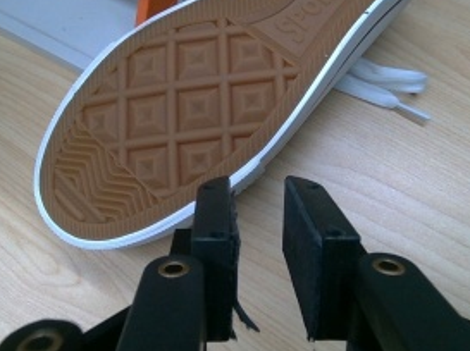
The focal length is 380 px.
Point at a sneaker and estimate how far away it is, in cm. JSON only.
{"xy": [185, 107], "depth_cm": 16.5}
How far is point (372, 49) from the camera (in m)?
0.235
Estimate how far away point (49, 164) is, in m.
0.179
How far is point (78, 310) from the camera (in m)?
0.190
